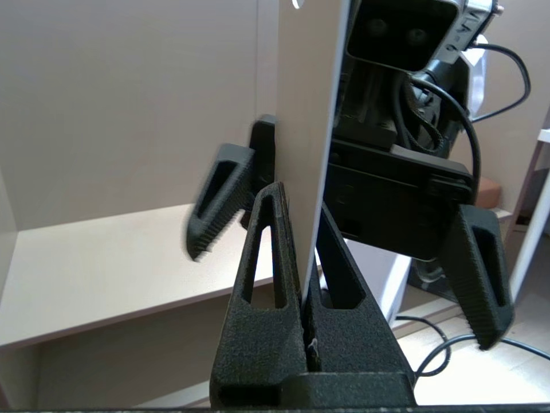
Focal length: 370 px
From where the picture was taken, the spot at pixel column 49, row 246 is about ninety-two centimetres away.
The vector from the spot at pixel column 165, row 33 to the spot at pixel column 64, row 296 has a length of sixty-nine centimetres.
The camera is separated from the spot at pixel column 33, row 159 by ninety-three centimetres.
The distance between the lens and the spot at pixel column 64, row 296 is seventy-six centimetres.
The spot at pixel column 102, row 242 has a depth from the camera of ninety-six centimetres.
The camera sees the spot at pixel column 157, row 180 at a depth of one hundred ten centimetres.
